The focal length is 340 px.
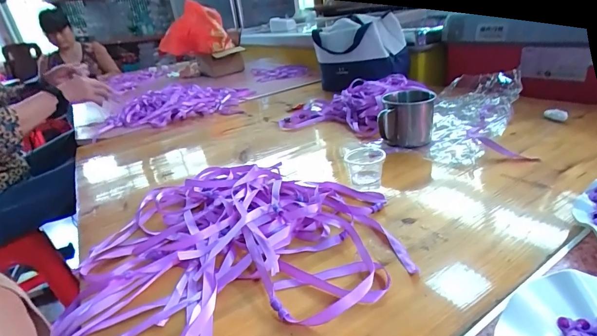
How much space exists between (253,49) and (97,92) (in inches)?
37.52

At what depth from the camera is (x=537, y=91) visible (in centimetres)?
65.9

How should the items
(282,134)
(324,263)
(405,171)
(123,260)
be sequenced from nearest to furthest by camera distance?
(324,263) → (123,260) → (405,171) → (282,134)

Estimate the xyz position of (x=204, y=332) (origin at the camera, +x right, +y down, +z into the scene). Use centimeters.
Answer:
(-7.8, 13.6, 28.1)

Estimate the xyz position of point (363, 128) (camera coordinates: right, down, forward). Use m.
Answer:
(0.127, -0.077, 0.658)

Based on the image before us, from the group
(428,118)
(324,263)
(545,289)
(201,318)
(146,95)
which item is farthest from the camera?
(146,95)

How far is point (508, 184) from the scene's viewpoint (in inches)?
16.76

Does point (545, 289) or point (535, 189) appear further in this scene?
point (535, 189)

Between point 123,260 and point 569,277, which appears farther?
point 123,260

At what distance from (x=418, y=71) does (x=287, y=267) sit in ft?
2.72

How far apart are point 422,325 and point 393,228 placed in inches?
4.85

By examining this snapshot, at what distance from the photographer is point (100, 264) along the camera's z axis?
0.37 meters

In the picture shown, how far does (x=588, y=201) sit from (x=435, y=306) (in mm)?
198

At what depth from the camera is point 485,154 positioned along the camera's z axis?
0.49m

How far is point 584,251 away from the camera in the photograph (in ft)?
1.01

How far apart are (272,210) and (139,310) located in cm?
16.8

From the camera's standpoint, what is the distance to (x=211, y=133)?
825mm

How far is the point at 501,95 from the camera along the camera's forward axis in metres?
0.68

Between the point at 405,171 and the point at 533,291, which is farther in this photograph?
the point at 405,171

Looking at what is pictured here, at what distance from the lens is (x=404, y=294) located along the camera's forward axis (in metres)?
0.29

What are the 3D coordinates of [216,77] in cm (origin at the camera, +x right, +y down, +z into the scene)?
(-39.5, -43.7, 163.7)

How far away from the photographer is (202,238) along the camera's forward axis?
1.238 feet

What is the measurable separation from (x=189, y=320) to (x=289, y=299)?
0.09 meters
